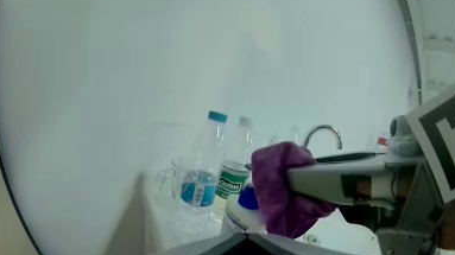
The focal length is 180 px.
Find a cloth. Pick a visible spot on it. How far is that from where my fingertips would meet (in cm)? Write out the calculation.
Where the fingertips would meet: pixel (256, 225), depth ≈ 11.0 cm
Cloth: pixel (282, 186), depth ≈ 18.0 cm
Forward = object depth - fingertip depth = 18.0 - 11.0 = 7.0 cm
Right of the fingertips ≈ 3.1 cm
Down from the fingertips ≈ -0.8 cm
Total distance = √(forward² + right² + down²) = √(7.0² + 3.1² + (-0.8)²) = 7.7 cm
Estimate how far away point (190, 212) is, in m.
0.30
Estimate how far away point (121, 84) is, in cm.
32.6
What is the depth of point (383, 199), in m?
0.12
